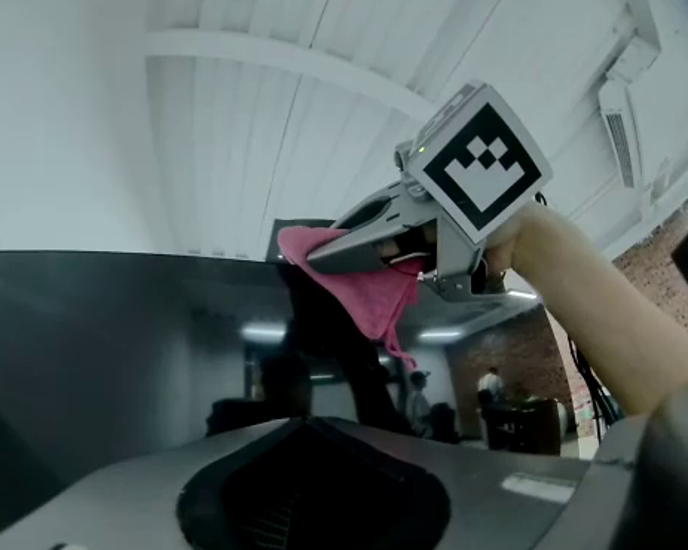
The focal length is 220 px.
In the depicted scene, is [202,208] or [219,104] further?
[202,208]

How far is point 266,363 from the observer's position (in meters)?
0.167

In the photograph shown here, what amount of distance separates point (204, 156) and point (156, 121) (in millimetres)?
355

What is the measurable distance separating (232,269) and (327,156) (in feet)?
4.517

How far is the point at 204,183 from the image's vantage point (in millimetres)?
1283

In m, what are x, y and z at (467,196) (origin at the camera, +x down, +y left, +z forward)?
(-0.046, -0.073, 0.126)

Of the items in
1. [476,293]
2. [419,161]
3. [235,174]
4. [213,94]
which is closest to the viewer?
[419,161]

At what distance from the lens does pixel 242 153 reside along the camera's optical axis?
47.27 inches

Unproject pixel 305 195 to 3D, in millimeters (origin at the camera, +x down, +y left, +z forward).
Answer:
(-582, 266, 1584)

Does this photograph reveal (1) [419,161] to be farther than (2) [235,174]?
No

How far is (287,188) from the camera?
4.890ft

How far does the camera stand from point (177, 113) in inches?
34.55

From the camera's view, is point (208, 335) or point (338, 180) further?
point (338, 180)

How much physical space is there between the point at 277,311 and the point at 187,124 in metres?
1.393

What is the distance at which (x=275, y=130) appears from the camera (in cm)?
114.0

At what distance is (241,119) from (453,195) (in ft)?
4.460

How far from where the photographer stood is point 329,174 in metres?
1.476

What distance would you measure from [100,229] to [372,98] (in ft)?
4.641

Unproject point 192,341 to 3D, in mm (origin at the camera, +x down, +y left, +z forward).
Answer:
(53, 122, 151)

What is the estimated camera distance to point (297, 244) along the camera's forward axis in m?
0.214

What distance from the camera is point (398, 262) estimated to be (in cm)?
19.1

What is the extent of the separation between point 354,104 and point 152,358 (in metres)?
1.424

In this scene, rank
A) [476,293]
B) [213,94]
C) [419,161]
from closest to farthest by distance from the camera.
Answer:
[419,161], [476,293], [213,94]
